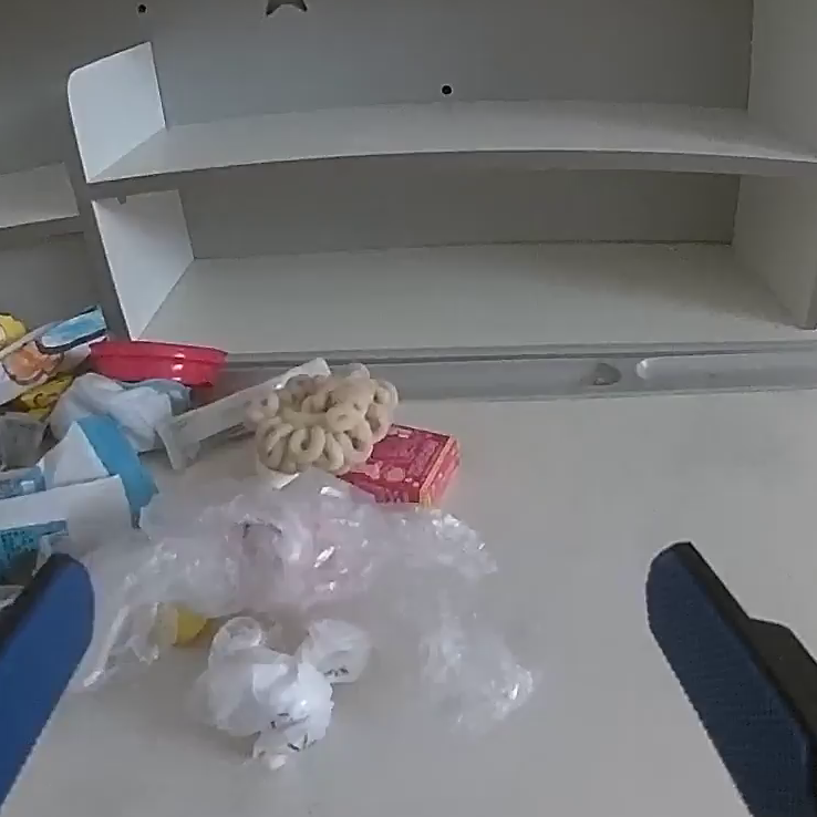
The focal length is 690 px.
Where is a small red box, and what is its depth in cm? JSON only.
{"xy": [410, 466], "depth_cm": 30.8}
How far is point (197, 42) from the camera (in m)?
0.479
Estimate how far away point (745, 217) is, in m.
0.498
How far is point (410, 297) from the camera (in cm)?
49.0
